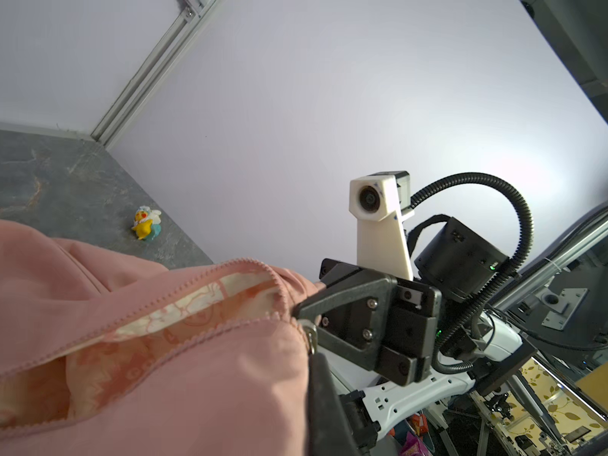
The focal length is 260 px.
- camera to pixel (200,70) distance pls
(in inches) No need to be exact.
- The camera is 25 inches from pixel (200,70).
- In this picture, how far from the camera is pixel (550,220)? (in inches) No need to be exact.
- 27 inches or so.
- Find the depth of pixel (152,159). (in inches) No need to be exact.
- The camera is 26 inches from pixel (152,159).
- Relative to pixel (314,353), how far back does pixel (597,243) sit? (in inches) No need to be exact.
- Roughly 22 inches.
- what is distance of pixel (113,161) to the camera
(in inches) No need to be exact.
- That's 24 inches.
- What is the Euclidean distance between pixel (597,243) and pixel (550,220)? (in inches) No need to be exact.
- Around 4 inches, point to point.
- Checking: how far is pixel (444,130) from my camera right now? (in inches) No need to be exact.
- The camera is 25 inches from pixel (444,130).
- What's the length of the vector from pixel (152,159) to pixel (314,353)? (in inches) No need to be exact.
- It comes to 29 inches.
